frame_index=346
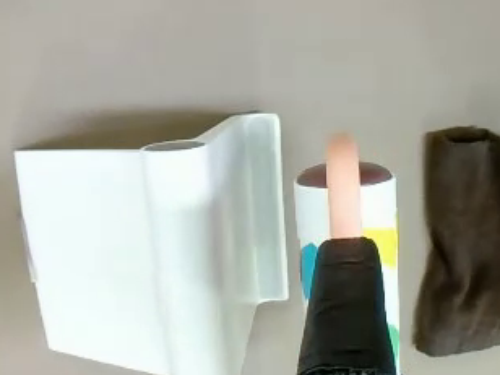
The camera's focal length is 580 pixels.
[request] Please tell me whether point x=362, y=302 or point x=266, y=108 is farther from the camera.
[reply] That's point x=266, y=108.
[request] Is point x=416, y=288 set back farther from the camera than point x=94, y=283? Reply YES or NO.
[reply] YES
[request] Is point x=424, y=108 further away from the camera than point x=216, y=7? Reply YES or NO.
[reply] YES
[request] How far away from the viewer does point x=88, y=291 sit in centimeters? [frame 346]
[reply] 26.2 cm or so.
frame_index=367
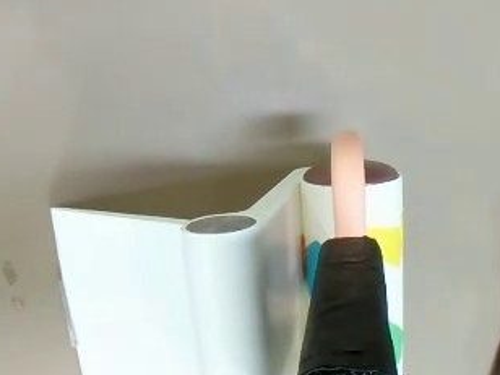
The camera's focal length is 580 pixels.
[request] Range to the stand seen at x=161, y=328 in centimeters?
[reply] Estimated at 21.6 cm.
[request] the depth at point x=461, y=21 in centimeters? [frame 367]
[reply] Around 29.1 cm.
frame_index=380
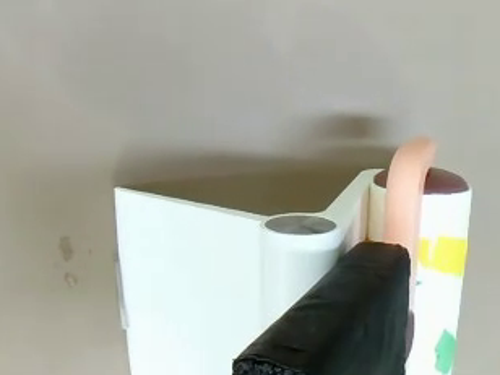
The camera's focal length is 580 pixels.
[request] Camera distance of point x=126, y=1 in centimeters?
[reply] Its depth is about 23.0 cm.
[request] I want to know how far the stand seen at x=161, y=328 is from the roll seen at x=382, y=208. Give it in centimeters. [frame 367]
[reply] roughly 9.7 cm
